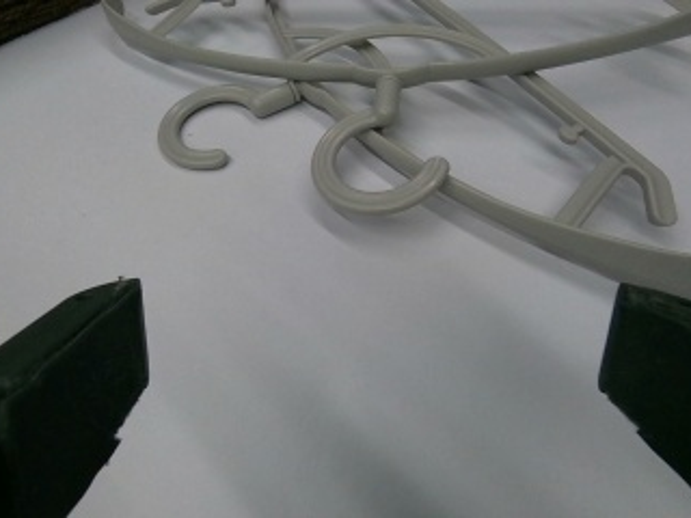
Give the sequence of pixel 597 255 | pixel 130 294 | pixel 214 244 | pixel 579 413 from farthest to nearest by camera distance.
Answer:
pixel 214 244
pixel 597 255
pixel 579 413
pixel 130 294

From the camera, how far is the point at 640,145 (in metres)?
0.248

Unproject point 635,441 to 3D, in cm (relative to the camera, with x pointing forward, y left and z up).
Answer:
(16.3, -9.9, -6.2)

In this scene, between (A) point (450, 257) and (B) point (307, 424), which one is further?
(A) point (450, 257)

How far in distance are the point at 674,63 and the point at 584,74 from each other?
0.181 ft

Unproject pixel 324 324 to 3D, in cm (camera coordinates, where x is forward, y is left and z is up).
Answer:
(19.3, 0.9, -2.7)

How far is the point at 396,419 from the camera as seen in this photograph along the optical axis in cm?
17.0

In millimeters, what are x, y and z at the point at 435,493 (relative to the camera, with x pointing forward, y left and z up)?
(155, -29, -77)

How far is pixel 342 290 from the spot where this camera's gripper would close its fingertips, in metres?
0.090

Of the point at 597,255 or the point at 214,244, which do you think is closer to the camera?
the point at 597,255

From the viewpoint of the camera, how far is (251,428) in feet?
0.555

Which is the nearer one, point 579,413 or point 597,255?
point 579,413

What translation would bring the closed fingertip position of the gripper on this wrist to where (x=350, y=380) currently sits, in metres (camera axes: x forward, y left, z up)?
(0.066, 0.002, -0.040)

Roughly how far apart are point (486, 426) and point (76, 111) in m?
0.286

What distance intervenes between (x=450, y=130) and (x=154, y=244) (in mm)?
166

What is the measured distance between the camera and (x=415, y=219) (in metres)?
0.224

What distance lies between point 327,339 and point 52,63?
11.17 inches

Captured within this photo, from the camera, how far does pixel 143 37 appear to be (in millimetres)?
303

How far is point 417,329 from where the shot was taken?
0.191 m

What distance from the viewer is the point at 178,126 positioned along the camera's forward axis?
0.869ft

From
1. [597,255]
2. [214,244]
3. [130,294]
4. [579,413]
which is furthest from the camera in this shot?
[214,244]

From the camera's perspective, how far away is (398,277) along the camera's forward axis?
0.672ft

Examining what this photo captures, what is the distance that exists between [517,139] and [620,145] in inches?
1.93

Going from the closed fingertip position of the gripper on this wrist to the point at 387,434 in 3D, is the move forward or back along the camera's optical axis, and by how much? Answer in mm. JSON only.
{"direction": "forward", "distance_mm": 54}

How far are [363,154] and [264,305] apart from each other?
10.1 cm

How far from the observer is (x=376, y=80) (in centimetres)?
24.6

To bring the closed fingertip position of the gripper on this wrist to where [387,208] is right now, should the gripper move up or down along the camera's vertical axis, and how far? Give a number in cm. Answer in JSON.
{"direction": "up", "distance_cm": 2.8}
